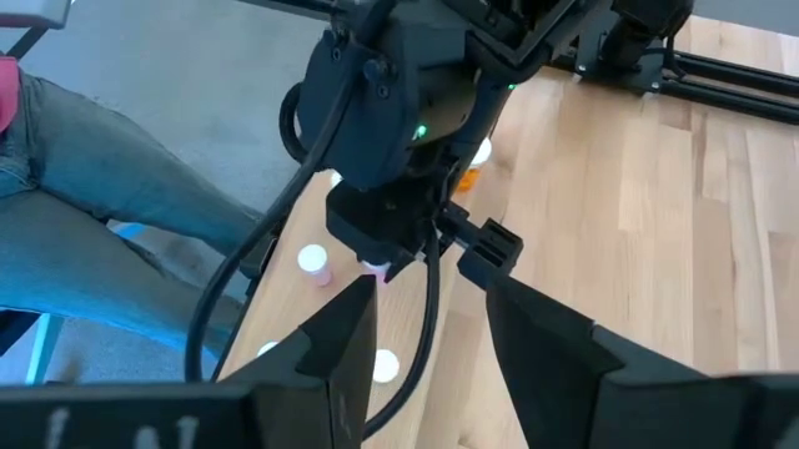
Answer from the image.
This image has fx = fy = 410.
Moving your eyes downward from the top of the picture, which do you hit first: the small bottle seen at [312, 257] or the white cap seen at [387, 362]?
=> the small bottle
Using the usual image convention with the origin at the top-left corner, which has a greater row index: the small bottle seen at [312, 257] or the white cap seen at [387, 362]?
=> the white cap
